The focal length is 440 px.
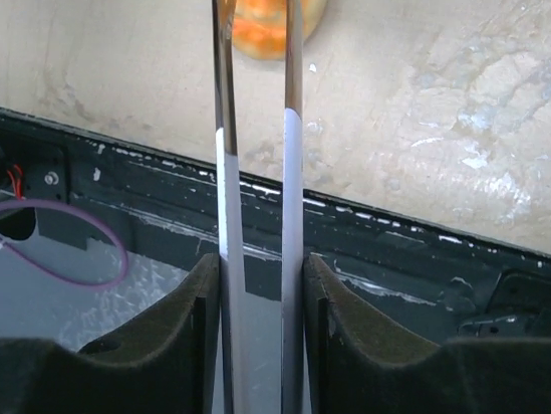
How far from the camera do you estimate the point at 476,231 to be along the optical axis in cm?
33.7

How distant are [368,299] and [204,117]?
0.699 ft

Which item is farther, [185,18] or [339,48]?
[185,18]

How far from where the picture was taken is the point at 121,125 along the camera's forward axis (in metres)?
0.403

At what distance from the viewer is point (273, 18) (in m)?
0.278

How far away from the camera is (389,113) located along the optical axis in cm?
32.5

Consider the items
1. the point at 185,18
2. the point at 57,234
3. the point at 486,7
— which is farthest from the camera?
the point at 57,234

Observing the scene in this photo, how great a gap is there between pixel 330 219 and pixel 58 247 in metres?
0.316

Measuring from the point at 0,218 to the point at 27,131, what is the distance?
0.416 ft

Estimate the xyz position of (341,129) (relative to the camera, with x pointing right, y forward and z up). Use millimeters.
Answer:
(51, 341, 60)

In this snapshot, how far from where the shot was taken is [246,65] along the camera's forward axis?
0.345 metres

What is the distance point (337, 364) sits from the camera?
0.234 ft

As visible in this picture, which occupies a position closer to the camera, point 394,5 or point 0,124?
point 394,5

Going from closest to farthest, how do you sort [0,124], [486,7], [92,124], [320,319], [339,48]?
[320,319]
[486,7]
[339,48]
[92,124]
[0,124]

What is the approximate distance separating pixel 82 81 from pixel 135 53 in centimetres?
6.7

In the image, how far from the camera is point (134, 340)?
0.250ft

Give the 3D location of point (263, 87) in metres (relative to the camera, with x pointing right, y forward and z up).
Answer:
(-0.010, 0.347, 0.094)

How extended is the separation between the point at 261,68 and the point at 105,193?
20.9cm

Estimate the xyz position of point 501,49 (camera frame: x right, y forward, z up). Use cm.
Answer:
(14.8, 28.6, 10.3)

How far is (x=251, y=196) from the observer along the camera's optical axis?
385mm

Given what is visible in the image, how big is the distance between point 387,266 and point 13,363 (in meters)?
0.357

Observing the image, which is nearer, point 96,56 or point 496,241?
point 496,241

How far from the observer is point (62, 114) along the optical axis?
1.376 feet
